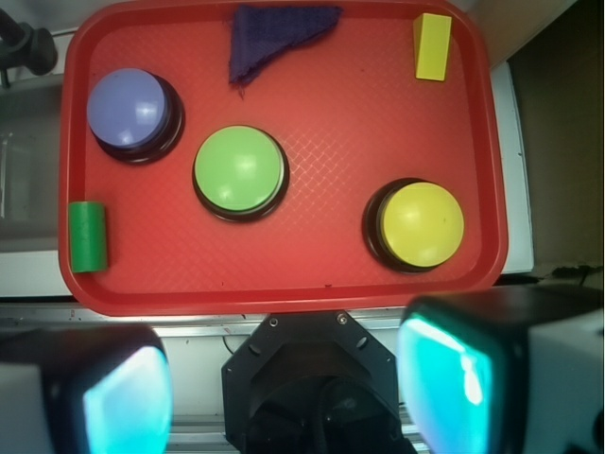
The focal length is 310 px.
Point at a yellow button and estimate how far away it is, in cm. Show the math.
Position in the image: (423, 219)
Endpoints: (422, 183), (422, 266)
Size in pixels = 266 - 183 = 83 px
Actual size ~ 6.9 cm
Depth = focal length * actual size / size in pixels = 310 * 6.9 / 83 = 25.8 cm
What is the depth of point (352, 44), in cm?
30.4
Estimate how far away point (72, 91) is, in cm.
28.0
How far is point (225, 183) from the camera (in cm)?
25.8
